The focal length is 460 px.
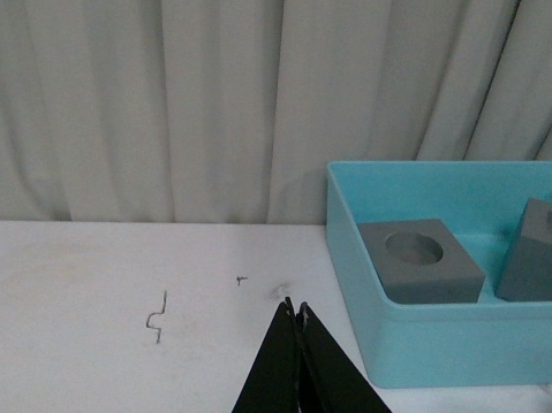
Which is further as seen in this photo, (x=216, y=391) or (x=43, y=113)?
(x=43, y=113)

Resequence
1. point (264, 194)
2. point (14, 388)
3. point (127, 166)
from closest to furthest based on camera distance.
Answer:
point (14, 388) < point (127, 166) < point (264, 194)

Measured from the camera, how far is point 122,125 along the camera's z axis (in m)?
0.49

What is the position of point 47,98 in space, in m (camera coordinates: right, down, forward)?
(-0.236, -0.112, 0.458)

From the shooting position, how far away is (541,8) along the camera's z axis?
45.1 centimetres

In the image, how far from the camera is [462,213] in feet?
1.88

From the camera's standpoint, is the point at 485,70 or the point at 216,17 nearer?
the point at 216,17

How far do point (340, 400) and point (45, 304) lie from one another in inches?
17.94

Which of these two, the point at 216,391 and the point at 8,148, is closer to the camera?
the point at 216,391

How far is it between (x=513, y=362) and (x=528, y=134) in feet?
0.90

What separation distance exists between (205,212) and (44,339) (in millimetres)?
238

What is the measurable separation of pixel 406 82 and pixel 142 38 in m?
0.28

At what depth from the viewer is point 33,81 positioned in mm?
461

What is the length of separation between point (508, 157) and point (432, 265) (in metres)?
0.23

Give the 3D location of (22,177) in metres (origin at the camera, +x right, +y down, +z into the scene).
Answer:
(-0.303, -0.035, 0.528)

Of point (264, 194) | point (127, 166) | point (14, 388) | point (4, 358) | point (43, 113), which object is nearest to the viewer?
point (14, 388)

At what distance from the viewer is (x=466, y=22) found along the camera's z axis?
1.484ft

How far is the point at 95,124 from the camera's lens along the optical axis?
1.579ft

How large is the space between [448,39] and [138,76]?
1.039 ft

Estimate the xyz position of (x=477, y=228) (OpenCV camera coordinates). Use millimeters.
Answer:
(248, 27, 586)

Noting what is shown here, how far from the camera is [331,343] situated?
0.09 metres

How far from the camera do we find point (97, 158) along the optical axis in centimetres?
50.9

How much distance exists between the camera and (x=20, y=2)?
417 millimetres
